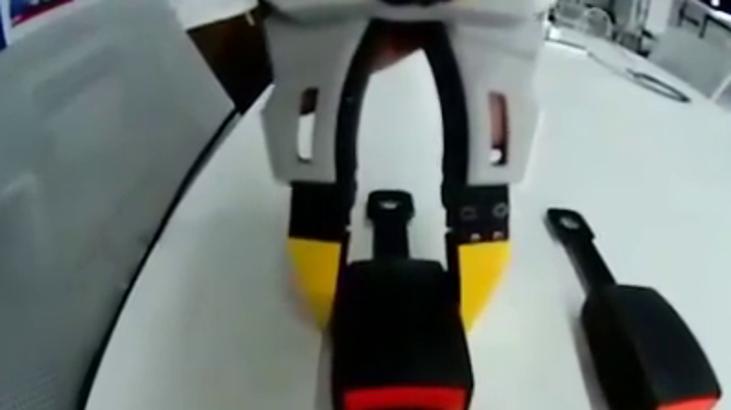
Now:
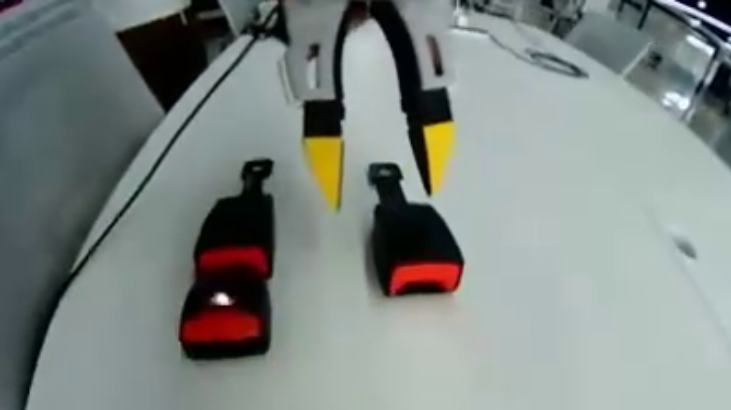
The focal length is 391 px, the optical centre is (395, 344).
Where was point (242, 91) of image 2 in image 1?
hidden
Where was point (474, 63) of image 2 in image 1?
[591, 83]
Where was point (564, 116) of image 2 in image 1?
[700, 154]
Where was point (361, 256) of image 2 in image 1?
[580, 366]
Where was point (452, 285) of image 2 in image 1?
out of view
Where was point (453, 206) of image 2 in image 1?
[658, 284]
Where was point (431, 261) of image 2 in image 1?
[693, 396]
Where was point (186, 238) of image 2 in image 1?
[301, 313]
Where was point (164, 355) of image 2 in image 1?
out of view
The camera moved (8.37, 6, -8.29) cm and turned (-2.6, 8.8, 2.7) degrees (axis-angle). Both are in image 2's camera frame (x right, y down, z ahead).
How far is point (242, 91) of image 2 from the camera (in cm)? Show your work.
In image 1: hidden, so can't triangulate
Depth ~ 41.7 cm
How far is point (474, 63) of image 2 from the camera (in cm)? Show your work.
In image 1: (591, 83)
Lens distortion: too large to triangulate
Depth ~ 59.8 cm
